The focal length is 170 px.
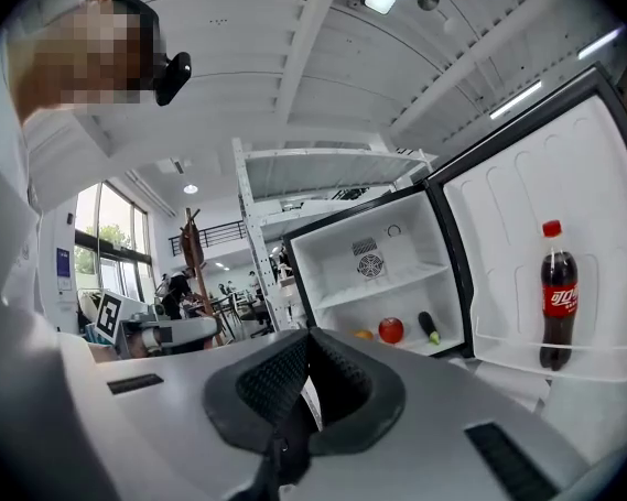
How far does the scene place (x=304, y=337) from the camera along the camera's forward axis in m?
0.100

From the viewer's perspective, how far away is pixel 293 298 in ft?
2.576

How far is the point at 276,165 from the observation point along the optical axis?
101.7 centimetres

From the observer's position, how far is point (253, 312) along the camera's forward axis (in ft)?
6.614

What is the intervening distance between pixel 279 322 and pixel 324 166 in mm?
1140

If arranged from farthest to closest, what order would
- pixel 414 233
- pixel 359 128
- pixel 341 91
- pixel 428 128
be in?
pixel 428 128 > pixel 359 128 > pixel 341 91 > pixel 414 233

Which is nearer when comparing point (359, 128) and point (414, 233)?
point (414, 233)

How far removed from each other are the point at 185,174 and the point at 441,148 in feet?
22.656

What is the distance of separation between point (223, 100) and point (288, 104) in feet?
2.148

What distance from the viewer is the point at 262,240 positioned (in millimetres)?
789

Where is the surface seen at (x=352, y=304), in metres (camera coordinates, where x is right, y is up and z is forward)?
(0.147, -0.207, 0.614)

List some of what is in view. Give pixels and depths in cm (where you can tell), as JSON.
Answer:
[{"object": "dark vegetable", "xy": [430, 328], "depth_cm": 41.6}, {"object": "cola bottle", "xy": [558, 295]}, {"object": "red fruit", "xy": [392, 330], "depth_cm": 45.3}, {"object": "orange fruit", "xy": [365, 335]}, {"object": "open fridge", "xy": [398, 244], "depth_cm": 56.3}]

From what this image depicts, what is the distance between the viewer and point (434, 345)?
0.370 m

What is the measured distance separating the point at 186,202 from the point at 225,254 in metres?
2.558

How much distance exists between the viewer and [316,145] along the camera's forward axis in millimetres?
3019

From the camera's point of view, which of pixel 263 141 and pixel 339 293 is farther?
pixel 263 141

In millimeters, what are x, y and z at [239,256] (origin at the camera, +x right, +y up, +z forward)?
(-2760, -217, 5907)

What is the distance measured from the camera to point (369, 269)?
0.587 metres
